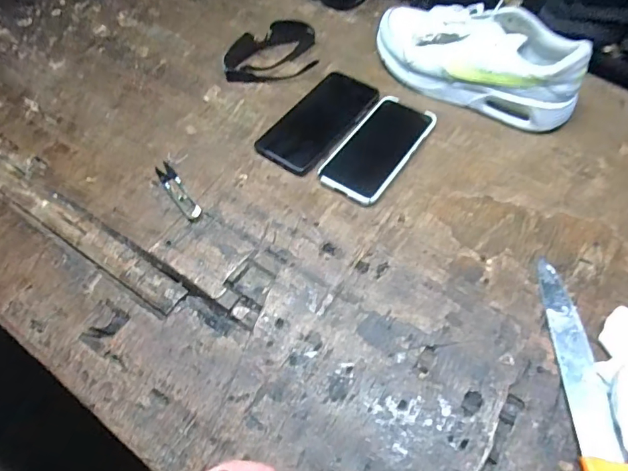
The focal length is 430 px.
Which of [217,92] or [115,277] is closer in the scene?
[115,277]

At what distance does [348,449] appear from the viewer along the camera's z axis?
351 mm

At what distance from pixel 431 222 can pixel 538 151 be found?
0.167 meters

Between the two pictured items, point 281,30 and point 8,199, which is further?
point 281,30

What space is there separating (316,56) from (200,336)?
43.5 cm

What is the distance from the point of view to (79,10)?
28.94 inches

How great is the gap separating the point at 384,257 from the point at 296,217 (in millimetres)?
107

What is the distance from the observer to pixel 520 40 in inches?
19.48

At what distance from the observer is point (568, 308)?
40.2 cm

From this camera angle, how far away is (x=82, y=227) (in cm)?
48.4

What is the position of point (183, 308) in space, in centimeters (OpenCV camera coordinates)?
(-13.0, 7.2, 42.7)

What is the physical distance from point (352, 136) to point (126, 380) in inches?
14.16

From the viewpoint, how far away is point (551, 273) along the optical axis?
0.424 metres

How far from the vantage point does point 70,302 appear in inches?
17.15

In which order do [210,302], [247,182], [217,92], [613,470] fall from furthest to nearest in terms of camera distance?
[217,92] > [247,182] > [210,302] > [613,470]

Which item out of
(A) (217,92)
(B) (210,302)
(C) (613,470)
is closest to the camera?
(C) (613,470)

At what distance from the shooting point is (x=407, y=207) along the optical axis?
1.569 ft

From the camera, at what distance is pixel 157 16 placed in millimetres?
718

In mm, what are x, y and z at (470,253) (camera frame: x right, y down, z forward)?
(161, 18, 443)

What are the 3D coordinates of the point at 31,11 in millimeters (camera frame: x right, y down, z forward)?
(-487, -386, 742)

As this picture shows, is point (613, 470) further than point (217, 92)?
No

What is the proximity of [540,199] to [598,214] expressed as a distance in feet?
0.192

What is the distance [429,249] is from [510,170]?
0.485ft
